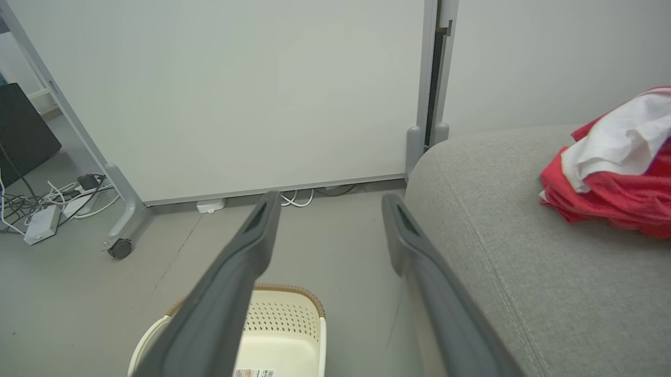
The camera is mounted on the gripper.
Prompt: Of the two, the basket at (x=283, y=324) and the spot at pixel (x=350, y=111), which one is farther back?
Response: the spot at pixel (x=350, y=111)

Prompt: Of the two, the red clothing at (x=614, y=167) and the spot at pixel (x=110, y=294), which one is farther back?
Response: the spot at pixel (x=110, y=294)

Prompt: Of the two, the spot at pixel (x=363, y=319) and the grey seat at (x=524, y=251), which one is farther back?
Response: the spot at pixel (x=363, y=319)

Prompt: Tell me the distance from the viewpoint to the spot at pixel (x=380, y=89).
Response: about 67.4cm

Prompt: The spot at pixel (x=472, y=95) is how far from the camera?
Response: about 68.6cm

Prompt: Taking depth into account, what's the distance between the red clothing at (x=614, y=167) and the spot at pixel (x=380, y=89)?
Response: about 53.9cm

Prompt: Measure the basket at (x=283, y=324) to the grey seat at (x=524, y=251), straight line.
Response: about 45.6cm

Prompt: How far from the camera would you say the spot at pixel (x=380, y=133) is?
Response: about 75.1cm

